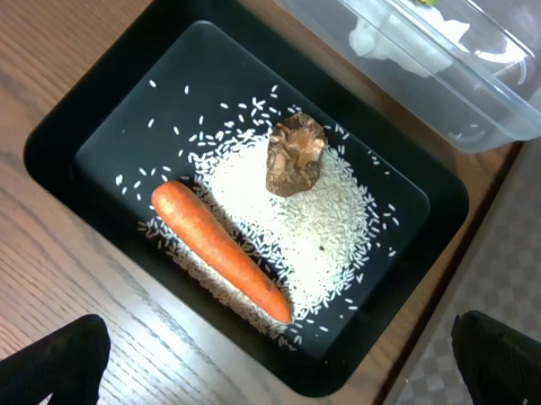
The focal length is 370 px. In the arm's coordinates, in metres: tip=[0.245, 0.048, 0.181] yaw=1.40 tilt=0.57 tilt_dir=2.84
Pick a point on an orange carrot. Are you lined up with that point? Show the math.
Orange carrot: at (218, 248)
Where the gripper would land: (261, 274)
Gap right in the image ≈ -0.032 m
Gap up in the image ≈ 0.019 m
Image right, in the arm's axes = (cos(yaw), sin(yaw)) = (cos(1.40), sin(1.40)) = (0.170, 0.985)
Image up, in the arm's axes = (-sin(yaw), cos(yaw)) = (-0.985, 0.170)
Move = gap right × image right + gap up × image up = -0.032 × (0.170, 0.985) + 0.019 × (-0.985, 0.170) = (-0.024, -0.028) m
Target = tip + move = (0.245, 0.048) + (-0.024, -0.028) = (0.221, 0.020) m
Distance to move = √((-0.024)² + (-0.028)²) = 0.037 m
Lined up (within 0.02 m)? 0.037 ≥ 0.02, so no
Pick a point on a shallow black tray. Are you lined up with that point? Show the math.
Shallow black tray: at (65, 142)
Where the gripper would land: (261, 274)
Gap right in the image ≈ -0.148 m
Gap up in the image ≈ 0.096 m
Image right, in the arm's axes = (cos(yaw), sin(yaw)) = (cos(1.40), sin(1.40)) = (0.170, 0.985)
Image up, in the arm's axes = (-sin(yaw), cos(yaw)) = (-0.985, 0.170)
Move = gap right × image right + gap up × image up = -0.148 × (0.170, 0.985) + 0.096 × (-0.985, 0.170) = (-0.120, -0.129) m
Target = tip + move = (0.245, 0.048) + (-0.120, -0.129) = (0.125, -0.081) m
Distance to move = √((-0.120)² + (-0.129)²) = 0.176 m
Lined up (within 0.02 m)? 0.176 ≥ 0.02, so no
